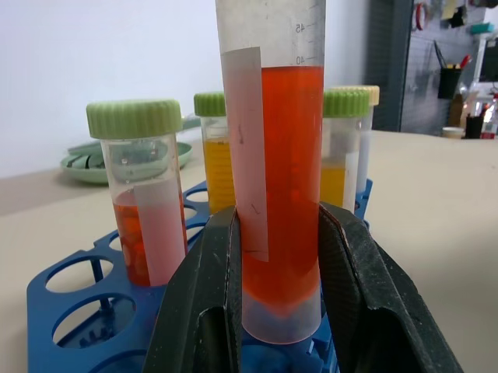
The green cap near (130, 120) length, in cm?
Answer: close to 3.3 cm
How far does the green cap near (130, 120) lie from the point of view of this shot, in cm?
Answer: I'd estimate 10.6 cm.
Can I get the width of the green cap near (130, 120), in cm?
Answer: My estimate is 1.3 cm.
